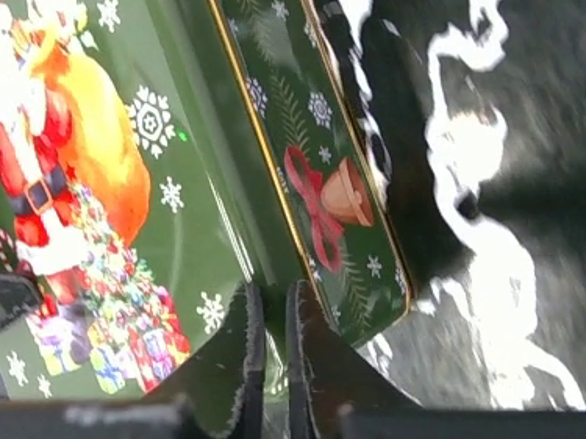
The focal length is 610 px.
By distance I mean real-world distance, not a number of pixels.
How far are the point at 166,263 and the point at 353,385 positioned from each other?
9.3cm

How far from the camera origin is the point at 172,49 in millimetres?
144

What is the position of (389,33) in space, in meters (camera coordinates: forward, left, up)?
(0.179, -0.028, 0.054)

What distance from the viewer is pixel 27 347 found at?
23.2 cm

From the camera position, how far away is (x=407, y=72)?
0.583 feet

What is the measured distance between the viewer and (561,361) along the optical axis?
0.169 m

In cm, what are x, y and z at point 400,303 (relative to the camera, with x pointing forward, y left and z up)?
(18.5, -3.2, -2.5)

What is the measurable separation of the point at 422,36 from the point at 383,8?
0.015 m

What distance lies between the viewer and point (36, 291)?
21.7 cm

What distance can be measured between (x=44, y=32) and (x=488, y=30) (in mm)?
124

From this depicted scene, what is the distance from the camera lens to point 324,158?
0.168 meters

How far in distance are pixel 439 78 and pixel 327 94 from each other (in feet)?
0.105

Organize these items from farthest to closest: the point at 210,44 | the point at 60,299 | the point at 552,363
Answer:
the point at 60,299 > the point at 552,363 > the point at 210,44

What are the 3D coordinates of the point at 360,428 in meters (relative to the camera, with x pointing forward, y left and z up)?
(0.039, -0.004, -0.013)

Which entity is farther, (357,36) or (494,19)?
(357,36)

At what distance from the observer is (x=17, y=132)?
0.648 feet

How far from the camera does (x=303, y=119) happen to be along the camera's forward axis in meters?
0.165

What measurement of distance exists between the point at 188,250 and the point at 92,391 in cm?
8.2

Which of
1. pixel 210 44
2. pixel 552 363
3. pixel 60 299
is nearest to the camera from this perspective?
pixel 210 44

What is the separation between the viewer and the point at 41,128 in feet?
0.619

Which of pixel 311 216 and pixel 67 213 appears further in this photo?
pixel 67 213

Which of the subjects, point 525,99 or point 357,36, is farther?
point 357,36

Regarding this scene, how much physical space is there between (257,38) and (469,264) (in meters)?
0.088
